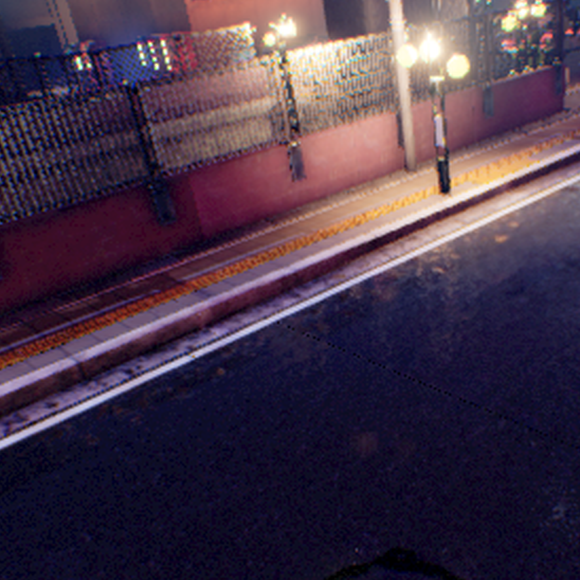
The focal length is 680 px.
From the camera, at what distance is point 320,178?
1110 centimetres

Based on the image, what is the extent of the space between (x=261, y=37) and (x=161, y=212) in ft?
78.4

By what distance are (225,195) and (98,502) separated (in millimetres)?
5772

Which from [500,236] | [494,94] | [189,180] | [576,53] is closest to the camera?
[500,236]

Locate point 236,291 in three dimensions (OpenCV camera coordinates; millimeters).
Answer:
(-587, 48, 8217)

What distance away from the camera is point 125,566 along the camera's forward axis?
4.52 meters

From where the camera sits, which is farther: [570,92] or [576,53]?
[576,53]

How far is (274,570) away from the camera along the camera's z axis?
419cm

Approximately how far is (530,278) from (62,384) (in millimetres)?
5158

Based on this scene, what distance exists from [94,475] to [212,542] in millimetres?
1484

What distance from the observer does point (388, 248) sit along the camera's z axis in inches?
363

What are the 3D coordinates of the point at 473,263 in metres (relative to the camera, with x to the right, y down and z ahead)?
(2.31, -0.31, 8.27)

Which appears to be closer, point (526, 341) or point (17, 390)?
point (526, 341)

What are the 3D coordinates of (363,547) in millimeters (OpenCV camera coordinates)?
(482, 1669, 4208)

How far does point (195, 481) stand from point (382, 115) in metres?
8.24

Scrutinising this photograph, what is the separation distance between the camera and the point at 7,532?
202 inches

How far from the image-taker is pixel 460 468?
15.5 ft

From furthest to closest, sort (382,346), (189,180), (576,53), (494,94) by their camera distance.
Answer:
(576,53), (494,94), (189,180), (382,346)

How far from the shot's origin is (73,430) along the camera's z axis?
6.32m

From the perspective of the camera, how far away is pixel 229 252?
9.59m

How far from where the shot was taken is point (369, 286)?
816 centimetres

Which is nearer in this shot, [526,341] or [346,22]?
[526,341]

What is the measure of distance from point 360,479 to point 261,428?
3.89ft
